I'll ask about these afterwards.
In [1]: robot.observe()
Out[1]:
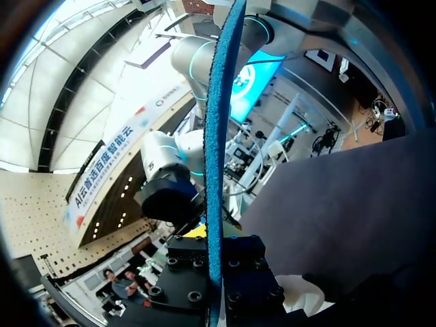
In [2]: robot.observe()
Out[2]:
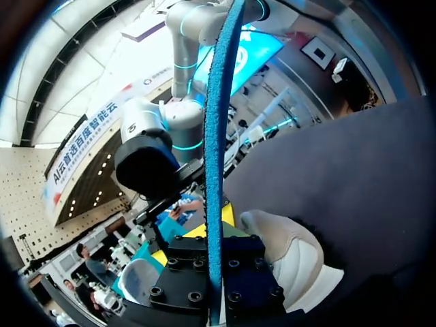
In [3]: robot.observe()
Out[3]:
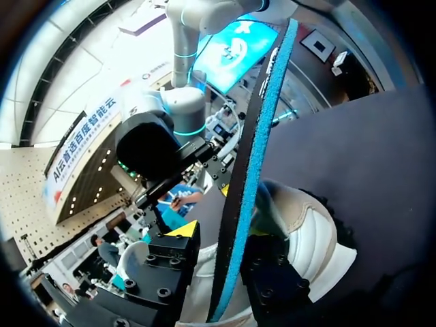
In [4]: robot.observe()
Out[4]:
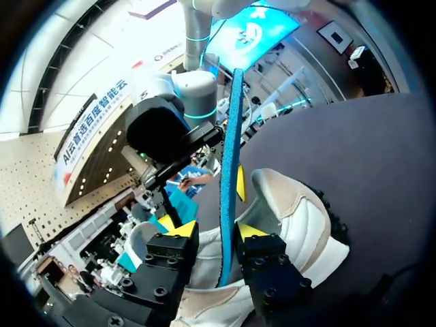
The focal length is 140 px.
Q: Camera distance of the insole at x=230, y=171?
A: Roughly 0.09 m.
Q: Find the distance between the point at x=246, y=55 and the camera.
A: Estimated at 1.08 m.
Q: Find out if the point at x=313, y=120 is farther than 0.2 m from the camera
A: Yes
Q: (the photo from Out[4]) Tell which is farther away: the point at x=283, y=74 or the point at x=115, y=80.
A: The point at x=115, y=80 is the more distant one.
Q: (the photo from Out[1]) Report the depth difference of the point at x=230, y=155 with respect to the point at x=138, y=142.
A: Close to -3.47 m.
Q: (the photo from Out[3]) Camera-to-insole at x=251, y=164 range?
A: I'd estimate 0.05 m.
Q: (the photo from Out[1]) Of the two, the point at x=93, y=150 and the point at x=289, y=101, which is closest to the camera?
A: The closer one is the point at x=289, y=101.
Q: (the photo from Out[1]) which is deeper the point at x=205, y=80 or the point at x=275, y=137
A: The point at x=275, y=137 is farther.
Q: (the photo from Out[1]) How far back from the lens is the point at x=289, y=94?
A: Around 2.69 m.
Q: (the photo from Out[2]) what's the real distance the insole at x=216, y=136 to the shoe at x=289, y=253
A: I get 0.09 m.
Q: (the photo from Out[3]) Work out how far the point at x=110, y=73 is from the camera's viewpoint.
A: Looks like 3.73 m.
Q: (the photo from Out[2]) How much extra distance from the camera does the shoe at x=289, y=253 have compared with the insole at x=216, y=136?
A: The gap is 0.02 m.
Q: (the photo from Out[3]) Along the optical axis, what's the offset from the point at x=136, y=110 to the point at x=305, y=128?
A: Around 0.15 m deeper.
